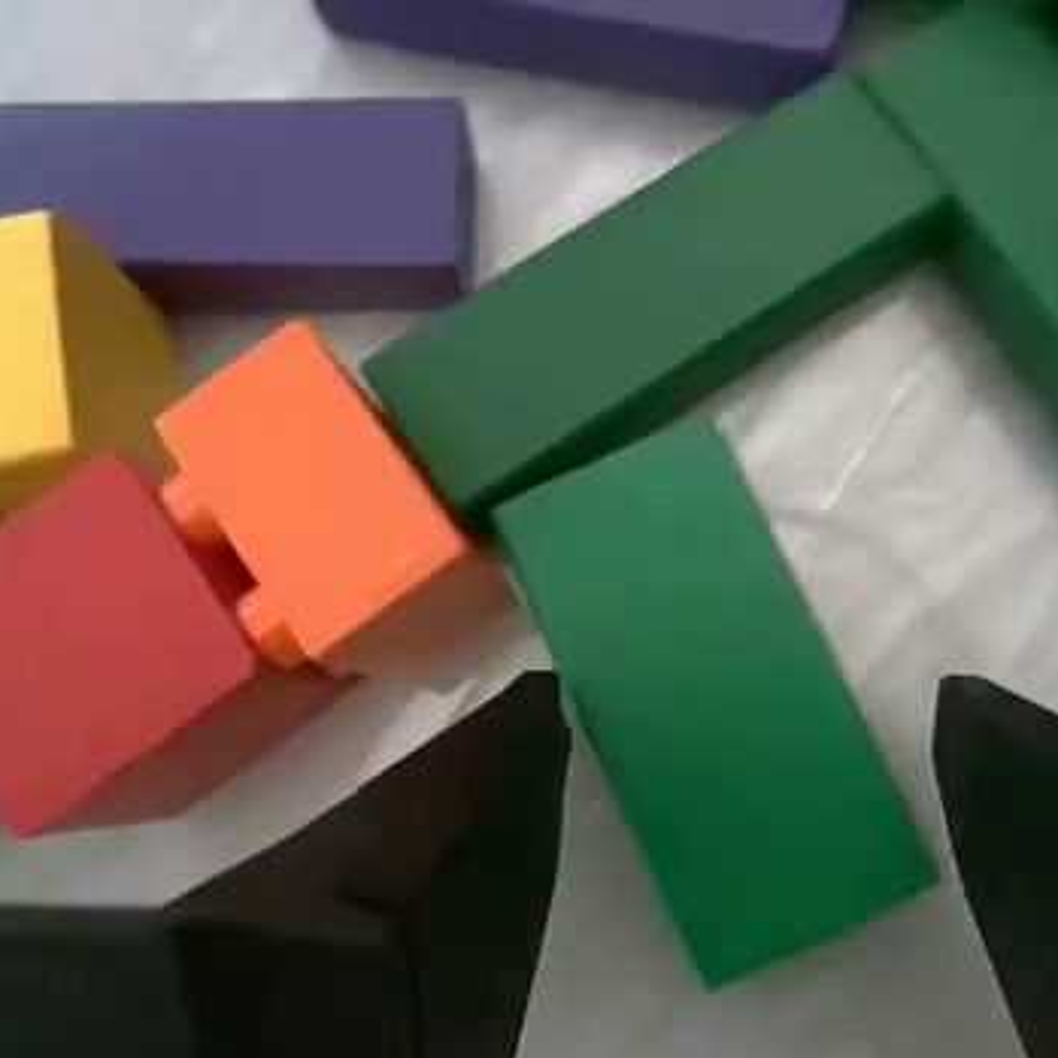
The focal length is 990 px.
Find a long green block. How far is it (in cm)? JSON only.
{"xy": [710, 704], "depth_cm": 11.5}
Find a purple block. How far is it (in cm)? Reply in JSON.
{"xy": [189, 198], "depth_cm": 13.0}
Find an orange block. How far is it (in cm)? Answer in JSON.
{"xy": [310, 495], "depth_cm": 10.3}
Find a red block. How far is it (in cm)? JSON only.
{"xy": [71, 641], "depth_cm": 10.2}
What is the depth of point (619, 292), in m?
0.125
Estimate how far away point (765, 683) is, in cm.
11.5
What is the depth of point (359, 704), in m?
0.132
